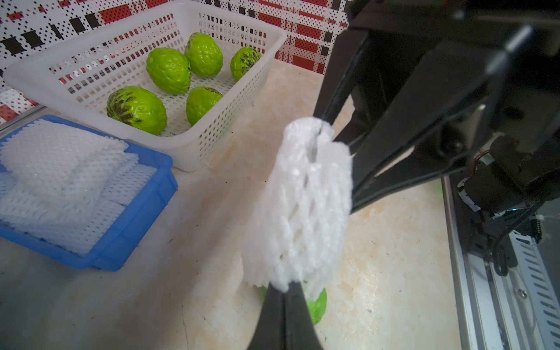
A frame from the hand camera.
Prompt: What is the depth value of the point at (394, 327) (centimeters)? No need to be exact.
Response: 23 cm

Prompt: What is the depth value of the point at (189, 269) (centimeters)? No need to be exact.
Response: 24 cm

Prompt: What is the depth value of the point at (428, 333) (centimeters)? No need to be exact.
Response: 23 cm

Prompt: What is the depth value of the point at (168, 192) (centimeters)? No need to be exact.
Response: 27 cm

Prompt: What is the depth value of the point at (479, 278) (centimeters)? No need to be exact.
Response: 27 cm

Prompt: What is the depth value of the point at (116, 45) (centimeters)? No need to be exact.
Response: 34 cm

